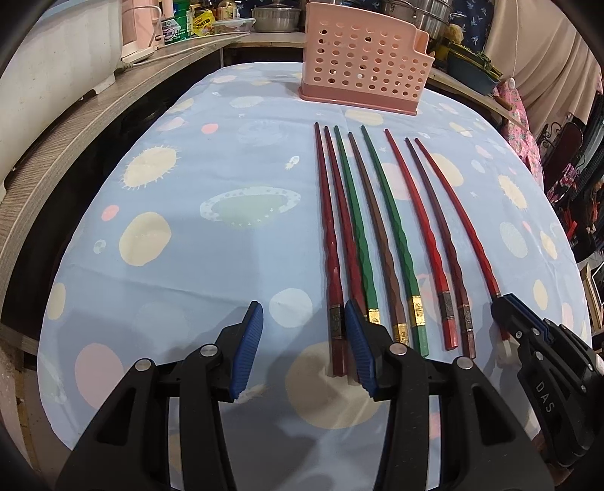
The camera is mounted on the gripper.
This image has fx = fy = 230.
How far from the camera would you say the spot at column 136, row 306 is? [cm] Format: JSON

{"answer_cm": 11.8}

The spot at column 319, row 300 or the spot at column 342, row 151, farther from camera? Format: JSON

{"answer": "spot at column 342, row 151"}

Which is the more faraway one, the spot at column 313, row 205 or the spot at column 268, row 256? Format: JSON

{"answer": "spot at column 313, row 205"}

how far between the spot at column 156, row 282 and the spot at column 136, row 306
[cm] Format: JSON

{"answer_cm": 2.2}

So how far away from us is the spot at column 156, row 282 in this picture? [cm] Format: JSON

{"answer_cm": 12.9}

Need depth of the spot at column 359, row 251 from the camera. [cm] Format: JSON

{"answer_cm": 15.1}

